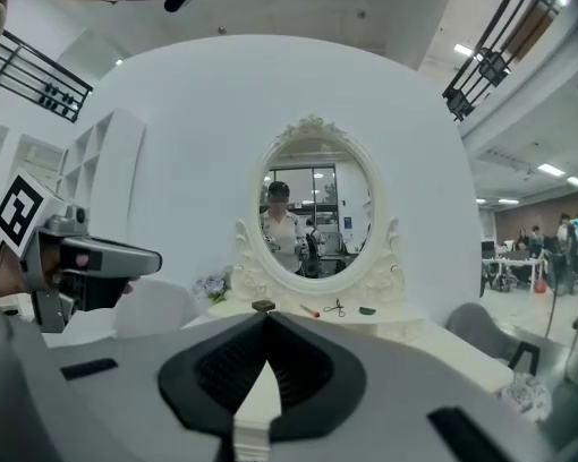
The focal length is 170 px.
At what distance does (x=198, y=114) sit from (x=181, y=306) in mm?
1014

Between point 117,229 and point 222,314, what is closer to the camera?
point 222,314

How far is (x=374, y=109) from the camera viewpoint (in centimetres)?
65.5

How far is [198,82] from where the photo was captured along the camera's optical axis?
800 millimetres

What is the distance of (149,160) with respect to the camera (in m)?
0.80

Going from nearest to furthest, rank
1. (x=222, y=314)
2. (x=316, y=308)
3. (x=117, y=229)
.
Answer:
(x=222, y=314), (x=316, y=308), (x=117, y=229)

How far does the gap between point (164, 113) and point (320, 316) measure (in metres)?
1.41

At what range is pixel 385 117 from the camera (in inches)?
25.61

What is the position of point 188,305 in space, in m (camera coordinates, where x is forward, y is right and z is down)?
(0.650, -0.440, 0.337)

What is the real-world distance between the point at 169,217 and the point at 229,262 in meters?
0.41

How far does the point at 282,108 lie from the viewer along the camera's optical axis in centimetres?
69.5

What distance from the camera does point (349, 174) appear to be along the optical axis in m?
0.68

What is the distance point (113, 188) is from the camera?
659mm

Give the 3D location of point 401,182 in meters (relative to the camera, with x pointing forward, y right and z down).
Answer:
(0.622, 0.453, -0.189)

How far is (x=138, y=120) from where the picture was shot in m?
0.76

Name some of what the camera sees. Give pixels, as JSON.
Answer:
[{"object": "oval mirror", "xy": [314, 211]}]

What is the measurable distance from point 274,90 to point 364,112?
1.449 feet

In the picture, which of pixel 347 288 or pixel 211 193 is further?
pixel 211 193
